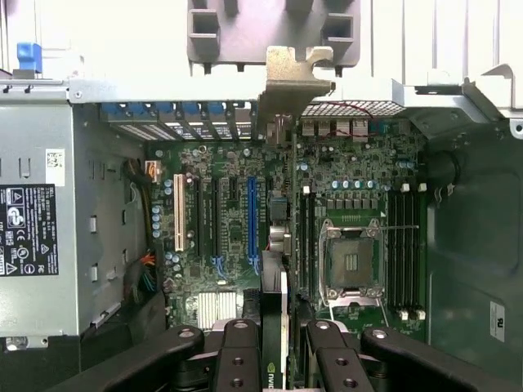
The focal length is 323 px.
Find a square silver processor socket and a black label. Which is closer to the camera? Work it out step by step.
Square silver processor socket: pixel (352, 262), depth ≈ 37.6 cm
Black label: pixel (41, 220), depth ≈ 22.2 cm
Compare the depths: 22.2 < 37.6
Closer: black label
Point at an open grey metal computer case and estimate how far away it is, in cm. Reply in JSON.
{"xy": [474, 269], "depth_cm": 29.7}
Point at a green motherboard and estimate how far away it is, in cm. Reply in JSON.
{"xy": [359, 171], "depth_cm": 37.3}
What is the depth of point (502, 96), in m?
0.229
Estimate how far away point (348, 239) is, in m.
0.374
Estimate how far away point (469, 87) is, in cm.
23.4
